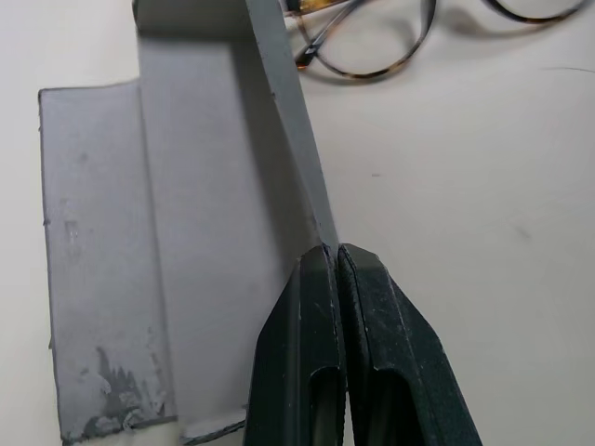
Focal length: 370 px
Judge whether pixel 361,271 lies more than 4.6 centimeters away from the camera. yes
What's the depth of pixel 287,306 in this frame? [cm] 7.1 centimeters
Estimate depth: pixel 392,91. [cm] 15.4 centimeters
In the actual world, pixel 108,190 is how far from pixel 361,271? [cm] 10.0 centimeters
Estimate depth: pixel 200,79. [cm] 14.7 centimeters
